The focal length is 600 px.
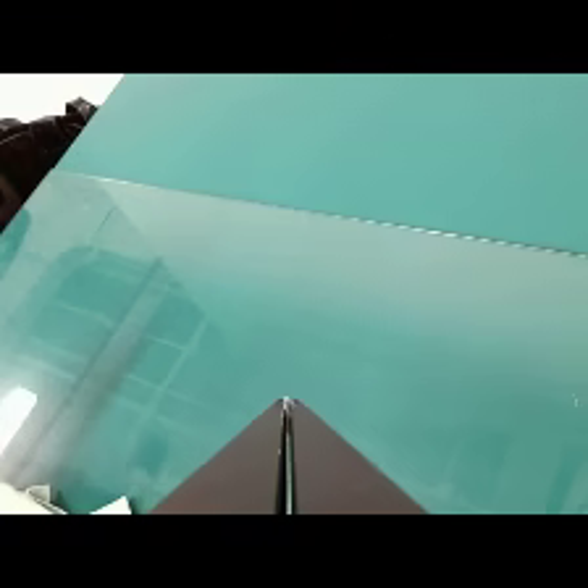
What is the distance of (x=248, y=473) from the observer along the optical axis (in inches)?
4.67

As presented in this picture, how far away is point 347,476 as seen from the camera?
0.12 m

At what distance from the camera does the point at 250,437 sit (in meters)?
0.14

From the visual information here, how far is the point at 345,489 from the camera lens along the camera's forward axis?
0.373 feet

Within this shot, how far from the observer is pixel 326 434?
0.14 m
